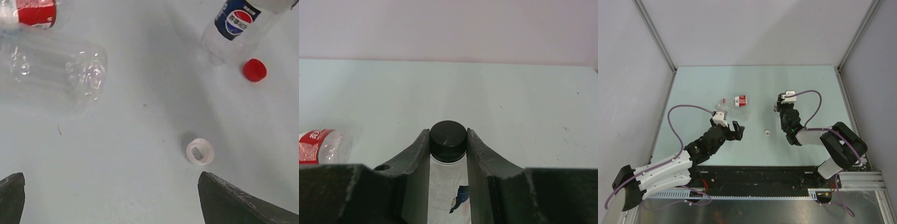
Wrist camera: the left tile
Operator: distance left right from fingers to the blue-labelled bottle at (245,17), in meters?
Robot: 0.133 m to the right
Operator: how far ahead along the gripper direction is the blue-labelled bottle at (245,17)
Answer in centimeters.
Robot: 20.5 cm
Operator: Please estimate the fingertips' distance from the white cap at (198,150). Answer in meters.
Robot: 0.218 m
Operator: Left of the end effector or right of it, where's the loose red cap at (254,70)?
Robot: Right
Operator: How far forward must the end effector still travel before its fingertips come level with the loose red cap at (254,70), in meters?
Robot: 0.257 m
